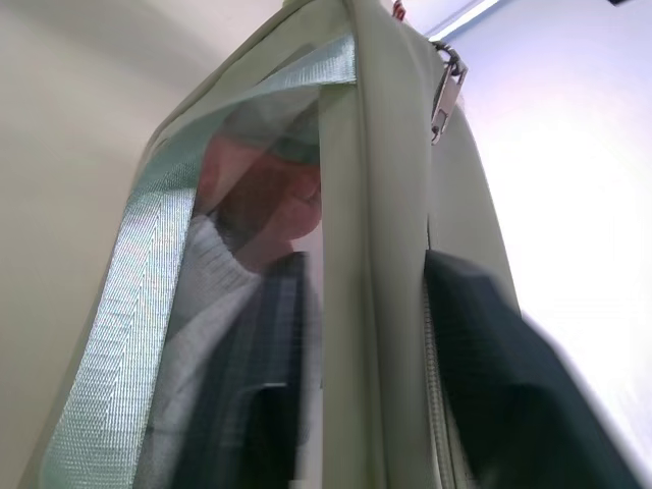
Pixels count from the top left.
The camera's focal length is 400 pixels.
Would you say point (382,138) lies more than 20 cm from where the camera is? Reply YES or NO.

NO

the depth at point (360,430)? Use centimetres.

roughly 8 cm

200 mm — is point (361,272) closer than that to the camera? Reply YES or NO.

YES

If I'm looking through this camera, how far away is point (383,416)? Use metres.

roughly 0.08 m

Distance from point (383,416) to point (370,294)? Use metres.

roughly 0.02 m

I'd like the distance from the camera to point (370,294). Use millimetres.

roughly 81 mm

